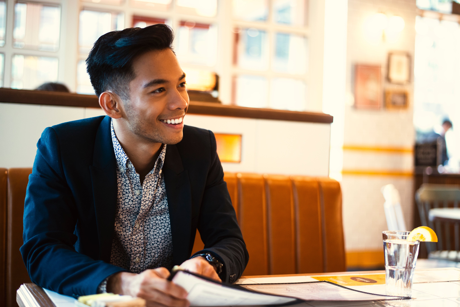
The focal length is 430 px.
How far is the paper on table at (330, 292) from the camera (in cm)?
97.0
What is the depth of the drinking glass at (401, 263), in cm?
99.1
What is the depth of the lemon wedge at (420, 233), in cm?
101.2
